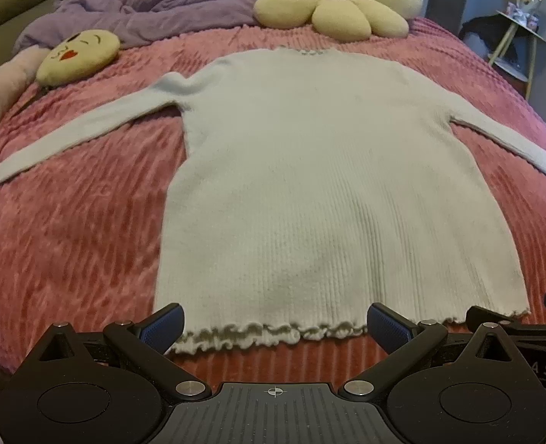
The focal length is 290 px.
[request] which of the spot at (446, 223) and the spot at (491, 153) does the camera see from farther away
[reply] Of the spot at (446, 223) and the spot at (491, 153), the more distant from the viewpoint is the spot at (491, 153).
[request] distance the spot at (412, 204) and the pink bedspread near (63, 232)
[reply] In the real scene, the spot at (412, 204) and the pink bedspread near (63, 232) are separated by 38.6 cm, point to point.
[request] Please determine whether the spot at (361, 139) is closer to the camera than the pink bedspread near (63, 232).
[reply] No
[request] If you measured from the camera, how much farther would the spot at (173, 121) be than the spot at (412, 204)?
[reply] From the viewpoint, the spot at (173, 121) is farther than the spot at (412, 204) by approximately 10.1 cm.
[request] Does the spot at (184, 18) lie beyond 130 cm of the camera?
[reply] No
[request] If I'm looking through this camera, how far away is the spot at (492, 318)?
[reply] The distance between the lens and the spot at (492, 318) is 12.9 cm.
